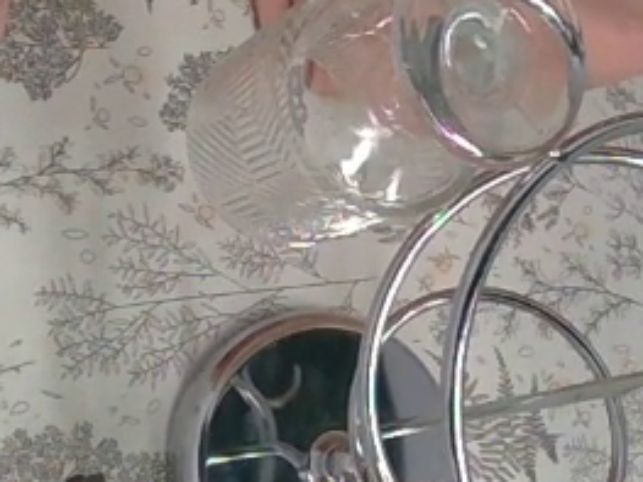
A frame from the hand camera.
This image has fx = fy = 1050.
Is it more than 49 centimeters from the camera to the spot at pixel (485, 18)? Return a boolean.

false

Is it more than 20 centimeters from the camera to the spot at pixel (326, 162)? Return a boolean.

true

Is it more than 70 centimeters from the camera to the spot at pixel (277, 307)? Return a boolean.

false

Is it more than 27 centimeters from the camera to the spot at pixel (128, 319)? Return a boolean.

true

Is it more than 60 centimeters from the camera to the spot at pixel (319, 177)? Return a boolean.

false

Is it more than 40 centimeters from the camera to the spot at pixel (512, 33)? Return a boolean.

false

Give me the depth of the spot at pixel (50, 189). Reply in plain English.

About 46.9 centimeters.

Length of the straight line joining the spot at pixel (485, 18) and the spot at pixel (319, 177)? Reply in plain English.

They're about 6.3 centimeters apart.

